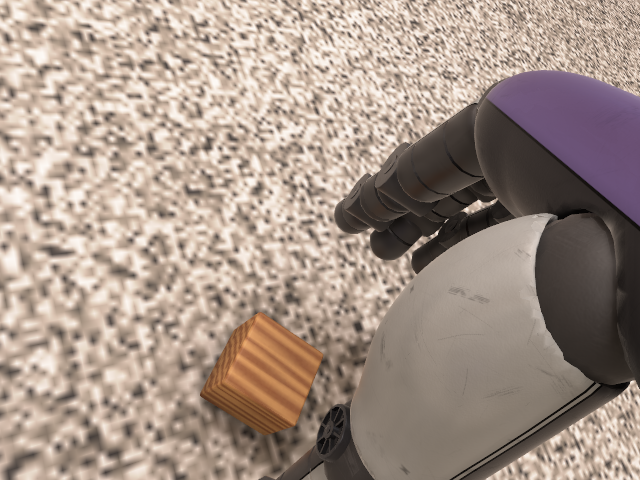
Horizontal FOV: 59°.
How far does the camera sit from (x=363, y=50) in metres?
0.573

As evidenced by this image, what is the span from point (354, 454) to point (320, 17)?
1.599 feet

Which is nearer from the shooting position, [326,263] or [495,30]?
[326,263]

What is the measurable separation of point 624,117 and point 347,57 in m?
0.447

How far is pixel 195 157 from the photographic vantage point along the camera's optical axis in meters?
0.410

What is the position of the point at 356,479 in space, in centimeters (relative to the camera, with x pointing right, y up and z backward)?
(1.0, -6.7, -15.8)

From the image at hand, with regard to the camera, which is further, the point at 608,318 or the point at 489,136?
the point at 489,136

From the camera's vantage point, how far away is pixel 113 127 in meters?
0.384

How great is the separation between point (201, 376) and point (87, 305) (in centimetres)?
7.9

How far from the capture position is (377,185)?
28.3 cm

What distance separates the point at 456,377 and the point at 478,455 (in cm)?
2.3

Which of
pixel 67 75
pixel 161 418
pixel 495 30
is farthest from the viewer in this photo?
pixel 495 30

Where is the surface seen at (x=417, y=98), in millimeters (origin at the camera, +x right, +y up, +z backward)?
(102, 147, -588)

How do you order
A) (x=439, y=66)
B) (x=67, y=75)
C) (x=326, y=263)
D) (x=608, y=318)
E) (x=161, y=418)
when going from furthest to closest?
(x=439, y=66), (x=326, y=263), (x=67, y=75), (x=161, y=418), (x=608, y=318)

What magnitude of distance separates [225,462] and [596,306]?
10.68 inches

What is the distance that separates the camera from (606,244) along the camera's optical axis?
0.386ft

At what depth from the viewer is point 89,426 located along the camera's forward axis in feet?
0.991

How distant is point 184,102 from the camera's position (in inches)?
16.74

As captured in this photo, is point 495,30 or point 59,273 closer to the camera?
point 59,273

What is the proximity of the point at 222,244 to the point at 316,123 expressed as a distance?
159 millimetres

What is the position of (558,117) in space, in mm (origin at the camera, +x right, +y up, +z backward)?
(64, 33, -152)

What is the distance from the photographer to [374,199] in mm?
298

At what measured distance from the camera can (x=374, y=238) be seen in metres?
0.355
